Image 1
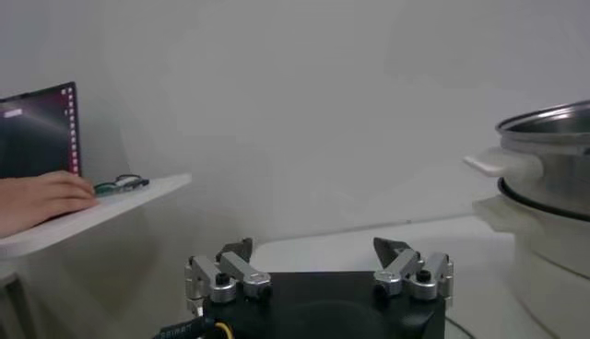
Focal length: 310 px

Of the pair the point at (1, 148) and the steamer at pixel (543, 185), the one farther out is the point at (1, 148).
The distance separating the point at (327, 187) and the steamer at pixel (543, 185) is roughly 45.3 centimetres.
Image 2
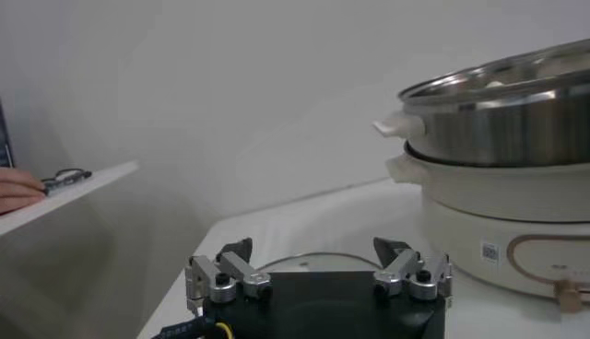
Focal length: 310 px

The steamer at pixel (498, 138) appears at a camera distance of 26.2 centimetres.
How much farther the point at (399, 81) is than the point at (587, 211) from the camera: 42.3 centimetres.
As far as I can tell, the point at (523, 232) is 27.7 centimetres from the camera.
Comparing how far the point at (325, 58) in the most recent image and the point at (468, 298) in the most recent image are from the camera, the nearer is the point at (468, 298) in the most recent image.
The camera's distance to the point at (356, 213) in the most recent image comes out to 59.8 centimetres.
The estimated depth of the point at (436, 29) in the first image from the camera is 59.1 centimetres.
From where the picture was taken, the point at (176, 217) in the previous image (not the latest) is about 78.7 centimetres away.
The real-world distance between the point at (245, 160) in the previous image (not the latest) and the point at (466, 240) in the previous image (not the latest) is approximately 48.4 centimetres.
